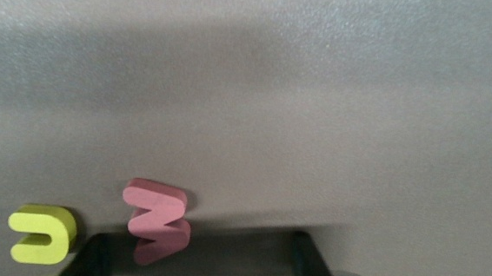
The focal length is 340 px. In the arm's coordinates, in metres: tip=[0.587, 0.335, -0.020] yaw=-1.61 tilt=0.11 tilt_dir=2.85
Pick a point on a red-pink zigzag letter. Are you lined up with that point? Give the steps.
Red-pink zigzag letter: pixel (156, 222)
Where the gripper would land: (201, 239)
Offset right in the image ~ -0.016 m
Offset up in the image ~ 0.023 m
Image right, in the arm's axes = (cos(yaw), sin(yaw)) = (cos(-1.61), sin(-1.61)) = (-0.039, -0.999)
Image up, in the arm's axes = (-sin(yaw), cos(yaw)) = (0.999, -0.039)
Move = offset right * image right + offset up * image up = -0.016 * (-0.039, -0.999) + 0.023 * (0.999, -0.039) = (0.024, 0.015) m
Goal = tip + move = (0.587, 0.335) + (0.024, 0.015) = (0.611, 0.350) m
Distance to move = sqrt(0.024**2 + 0.015**2) = 0.028 m
Lined up (within 0.02 m)? 0.028 >= 0.02, so no
